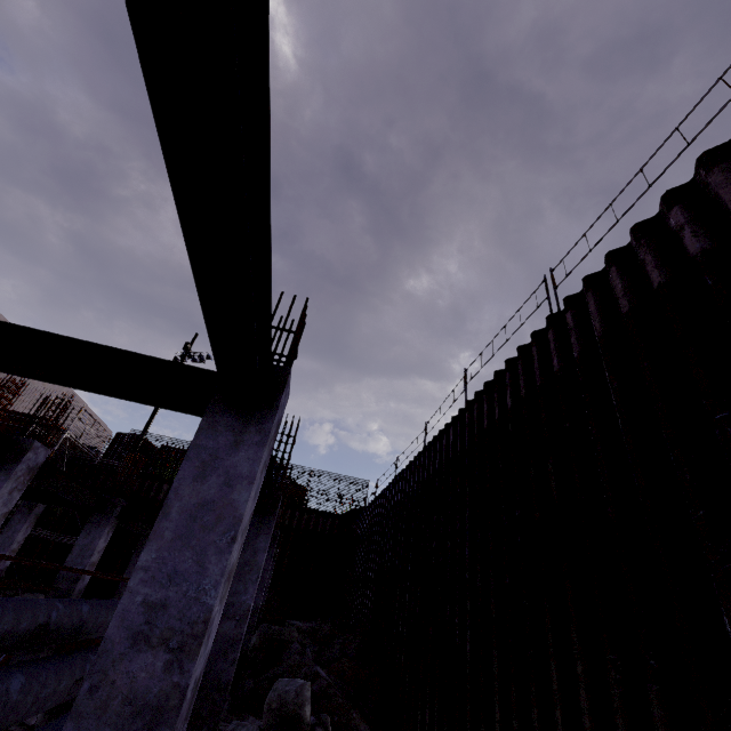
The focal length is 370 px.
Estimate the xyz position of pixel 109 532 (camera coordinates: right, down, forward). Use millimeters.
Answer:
(-7838, 5115, 11172)

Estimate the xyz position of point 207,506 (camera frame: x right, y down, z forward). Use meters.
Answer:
(-1.23, 1.10, 2.85)

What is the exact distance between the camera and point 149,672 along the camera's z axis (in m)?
2.29

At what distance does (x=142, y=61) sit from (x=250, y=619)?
12.7 m

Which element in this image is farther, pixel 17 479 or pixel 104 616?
pixel 104 616

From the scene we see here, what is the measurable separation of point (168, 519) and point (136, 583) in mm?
424

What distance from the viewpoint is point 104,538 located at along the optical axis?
10984mm

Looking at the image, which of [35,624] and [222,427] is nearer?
[222,427]

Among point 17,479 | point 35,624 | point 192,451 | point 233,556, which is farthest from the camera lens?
point 17,479

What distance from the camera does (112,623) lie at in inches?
93.4

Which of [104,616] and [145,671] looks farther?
[104,616]

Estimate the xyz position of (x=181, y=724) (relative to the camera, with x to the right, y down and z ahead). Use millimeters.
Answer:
(-1186, 2309, 2350)

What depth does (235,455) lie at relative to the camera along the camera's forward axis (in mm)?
3098

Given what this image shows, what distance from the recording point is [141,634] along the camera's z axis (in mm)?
2371

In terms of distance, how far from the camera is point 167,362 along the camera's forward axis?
3605mm

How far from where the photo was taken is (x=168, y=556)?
2621 millimetres

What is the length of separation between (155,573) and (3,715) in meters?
4.17

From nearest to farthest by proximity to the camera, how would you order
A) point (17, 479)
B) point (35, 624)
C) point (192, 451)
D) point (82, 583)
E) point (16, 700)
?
point (192, 451) < point (16, 700) < point (35, 624) < point (17, 479) < point (82, 583)

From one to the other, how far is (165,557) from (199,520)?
310 millimetres

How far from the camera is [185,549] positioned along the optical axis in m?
2.67

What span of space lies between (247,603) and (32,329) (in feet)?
18.7

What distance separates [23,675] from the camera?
468cm

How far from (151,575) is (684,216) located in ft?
21.4
